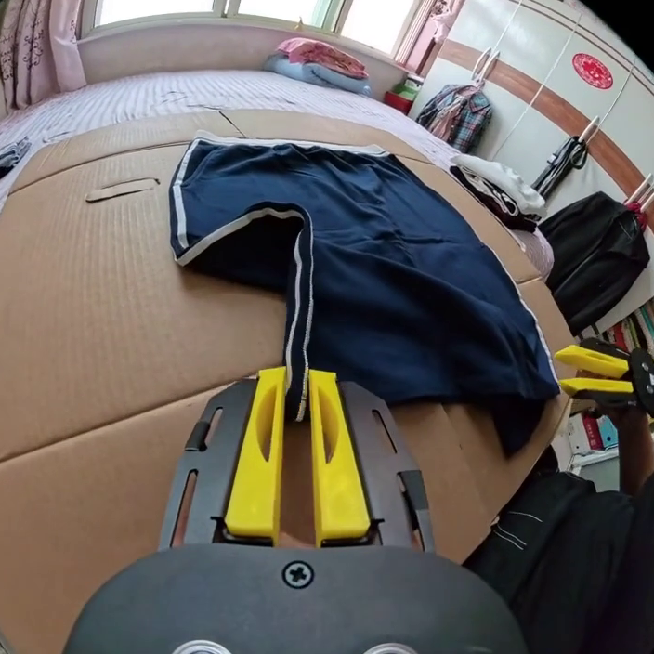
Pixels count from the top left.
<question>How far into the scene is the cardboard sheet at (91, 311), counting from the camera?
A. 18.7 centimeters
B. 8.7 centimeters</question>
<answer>A</answer>
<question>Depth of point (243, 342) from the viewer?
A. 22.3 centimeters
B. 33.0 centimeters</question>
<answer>A</answer>
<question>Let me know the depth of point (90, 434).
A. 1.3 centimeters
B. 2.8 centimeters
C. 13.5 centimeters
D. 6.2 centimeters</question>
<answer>C</answer>
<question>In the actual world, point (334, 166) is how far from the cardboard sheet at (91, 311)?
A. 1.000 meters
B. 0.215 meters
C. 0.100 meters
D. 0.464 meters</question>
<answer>D</answer>
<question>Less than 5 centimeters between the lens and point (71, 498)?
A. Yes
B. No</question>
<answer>B</answer>
